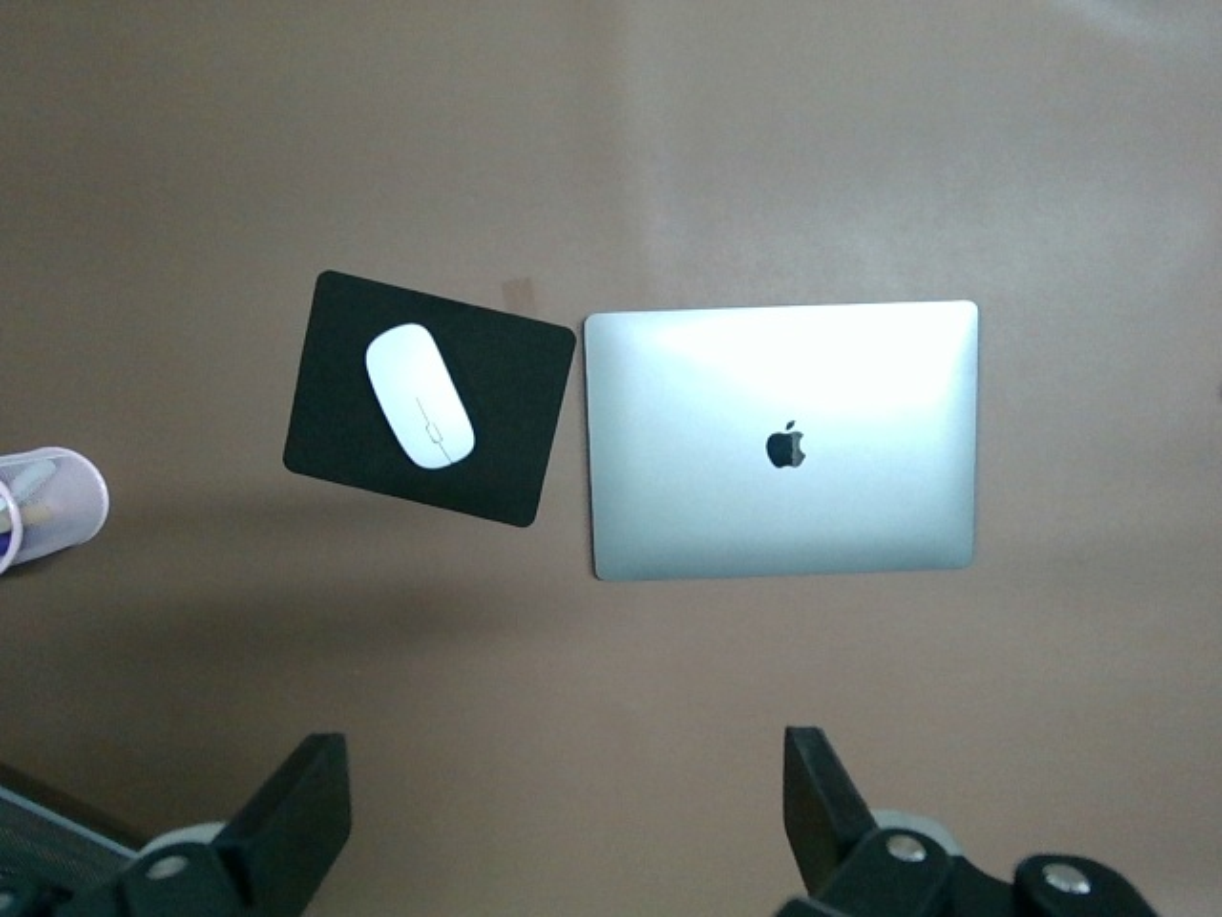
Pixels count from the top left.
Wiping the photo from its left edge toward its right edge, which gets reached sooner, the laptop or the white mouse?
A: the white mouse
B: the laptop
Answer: A
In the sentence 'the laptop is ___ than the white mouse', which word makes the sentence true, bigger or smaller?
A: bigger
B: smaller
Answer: A
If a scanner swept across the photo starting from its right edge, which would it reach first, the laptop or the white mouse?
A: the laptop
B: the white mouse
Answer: A
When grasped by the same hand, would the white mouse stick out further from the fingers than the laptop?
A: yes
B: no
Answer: B
